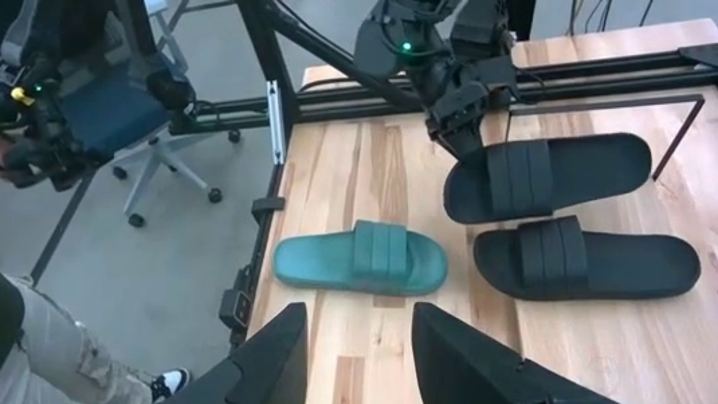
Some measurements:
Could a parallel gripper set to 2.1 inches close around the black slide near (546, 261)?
Nope
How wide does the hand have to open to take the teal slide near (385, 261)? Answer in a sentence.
The teal slide near (385, 261) has a width of 3.9 inches.
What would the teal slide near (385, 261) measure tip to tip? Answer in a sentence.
Taking its longest dimension, the teal slide near (385, 261) measures about 10.1 inches.
